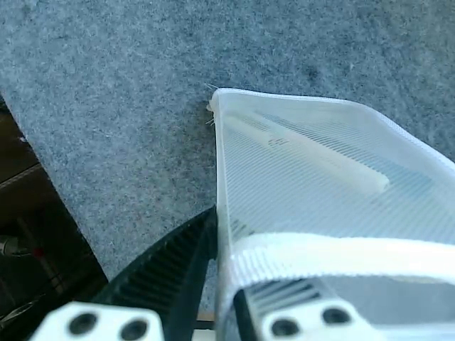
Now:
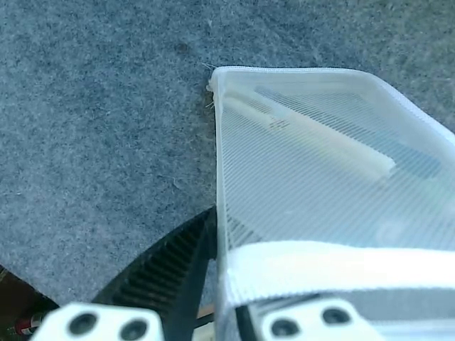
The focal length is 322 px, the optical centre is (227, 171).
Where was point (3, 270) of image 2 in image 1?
[53, 197]
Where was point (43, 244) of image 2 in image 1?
[107, 191]
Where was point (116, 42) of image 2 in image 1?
[260, 45]
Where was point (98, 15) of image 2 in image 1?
[255, 14]
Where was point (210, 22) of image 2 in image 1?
[351, 65]
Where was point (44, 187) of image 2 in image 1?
[133, 141]
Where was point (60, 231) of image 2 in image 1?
[128, 186]
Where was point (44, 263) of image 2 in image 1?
[99, 209]
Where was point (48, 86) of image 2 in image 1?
[181, 54]
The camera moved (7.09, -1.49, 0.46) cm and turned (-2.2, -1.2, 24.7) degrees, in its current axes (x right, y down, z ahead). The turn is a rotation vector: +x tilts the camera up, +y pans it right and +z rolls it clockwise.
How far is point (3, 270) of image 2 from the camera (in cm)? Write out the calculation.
Match in image 1: (53, 197)
Lens distortion: small
Corrected for the turn = (53, 197) rotated by (2.2, 1.2, -24.7) degrees = (86, 252)
Shift in x = 86 − 3 = 83 px
Pixels from centre = 86 − 227 = -141 px
Depth = (focal length × move right − pixels from centre × move ahead) ÷ shift = (322 × 7.09 − (-141) × 0.46) ÷ 83 = (2282.98 − (-64.86)) ÷ 83 = 2347.84 ÷ 83 = 28.3 cm
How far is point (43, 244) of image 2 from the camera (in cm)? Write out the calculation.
Match in image 1: (107, 191)
Lens distortion: small
Corrected for the turn = (107, 191) rotated by (2.2, 1.2, -24.7) degrees = (131, 225)
Shift in x = 131 − 43 = 88 px
Pixels from centre = 131 − 227 = -96 px
Depth = (focal length × move right − pixels from centre × move ahead) ÷ shift = (322 × 7.09 − (-96) × 0.46) ÷ 88 = (2282.98 − (-44.16)) ÷ 88 = 2327.14 ÷ 88 = 26.4 cm
